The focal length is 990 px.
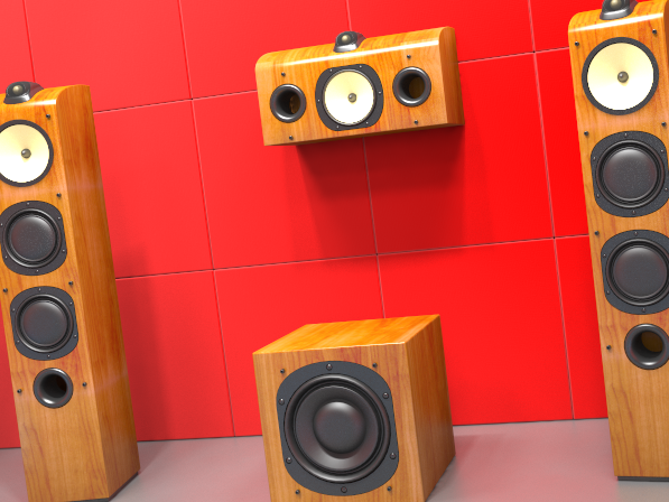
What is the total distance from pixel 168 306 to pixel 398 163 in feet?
2.71

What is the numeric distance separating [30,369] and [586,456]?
4.48 feet

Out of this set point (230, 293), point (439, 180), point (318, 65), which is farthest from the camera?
point (230, 293)

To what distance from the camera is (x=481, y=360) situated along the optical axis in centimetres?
273

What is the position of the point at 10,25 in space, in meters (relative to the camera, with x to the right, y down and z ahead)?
(-0.97, -0.68, 3.08)

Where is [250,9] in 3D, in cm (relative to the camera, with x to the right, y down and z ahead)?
(-24, -68, 283)

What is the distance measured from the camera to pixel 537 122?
8.56 feet

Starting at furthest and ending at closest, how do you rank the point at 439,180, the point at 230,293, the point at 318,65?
the point at 230,293 → the point at 439,180 → the point at 318,65

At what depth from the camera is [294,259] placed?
287 centimetres

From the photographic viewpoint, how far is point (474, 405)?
2.75m

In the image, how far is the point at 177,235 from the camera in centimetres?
298

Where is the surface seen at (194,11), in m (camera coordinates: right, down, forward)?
(-0.40, -0.69, 2.88)

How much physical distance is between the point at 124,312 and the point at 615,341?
5.12 ft

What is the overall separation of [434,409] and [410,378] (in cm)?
21

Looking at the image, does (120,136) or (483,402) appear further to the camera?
(120,136)

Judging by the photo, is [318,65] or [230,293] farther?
[230,293]

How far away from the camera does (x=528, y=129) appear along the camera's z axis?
2.62 m

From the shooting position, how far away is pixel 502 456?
2.44m

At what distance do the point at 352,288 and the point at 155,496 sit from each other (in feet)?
2.51

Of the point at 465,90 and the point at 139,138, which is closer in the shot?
the point at 465,90

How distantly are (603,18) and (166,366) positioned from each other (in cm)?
168

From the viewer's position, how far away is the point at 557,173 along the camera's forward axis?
2.61 metres

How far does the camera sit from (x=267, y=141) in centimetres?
261
